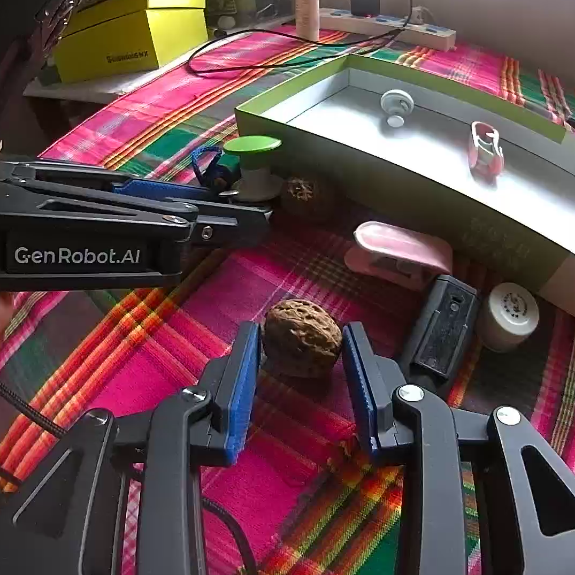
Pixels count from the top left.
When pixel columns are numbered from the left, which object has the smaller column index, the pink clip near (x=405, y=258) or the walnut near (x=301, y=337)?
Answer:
The walnut
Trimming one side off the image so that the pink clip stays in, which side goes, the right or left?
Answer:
Left
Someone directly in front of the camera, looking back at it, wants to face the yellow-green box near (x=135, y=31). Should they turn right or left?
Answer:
Right
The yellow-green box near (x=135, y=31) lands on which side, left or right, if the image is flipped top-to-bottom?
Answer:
Left
